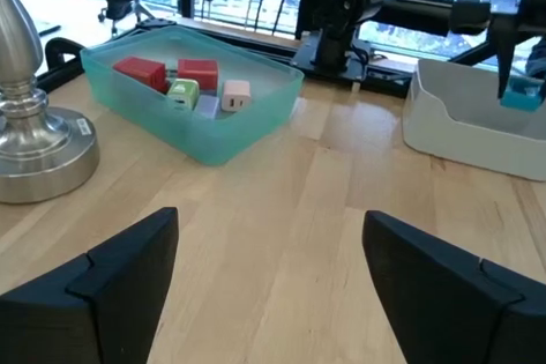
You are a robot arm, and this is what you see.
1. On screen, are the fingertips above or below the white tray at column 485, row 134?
below
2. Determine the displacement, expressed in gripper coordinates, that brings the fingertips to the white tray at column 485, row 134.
right 28.9 cm, down 6.8 cm, forward 33.2 cm
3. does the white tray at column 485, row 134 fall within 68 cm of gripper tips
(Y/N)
Y
